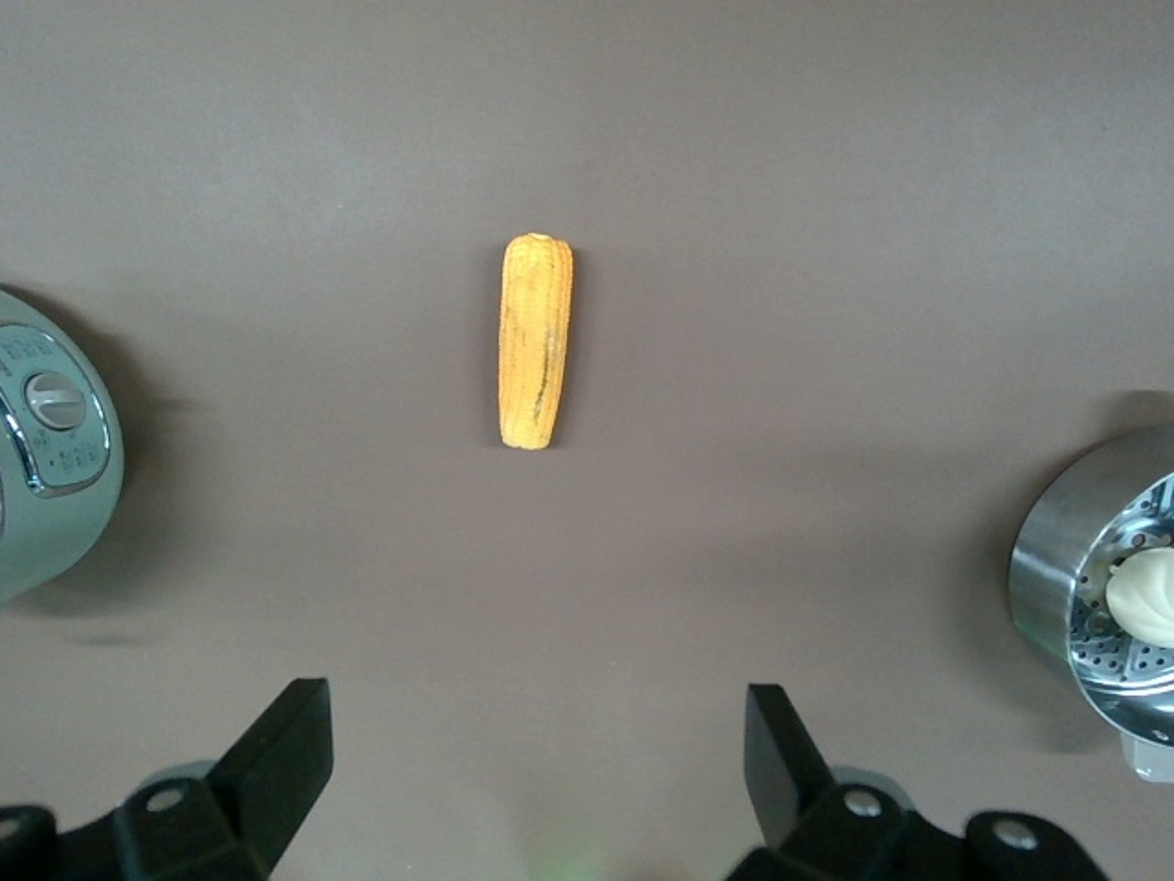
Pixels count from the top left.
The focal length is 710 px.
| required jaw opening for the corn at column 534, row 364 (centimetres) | 4.8 |
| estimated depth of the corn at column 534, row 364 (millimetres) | 507 |
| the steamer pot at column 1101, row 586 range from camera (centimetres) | 58.0 |
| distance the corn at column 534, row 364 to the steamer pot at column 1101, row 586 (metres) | 0.498 |
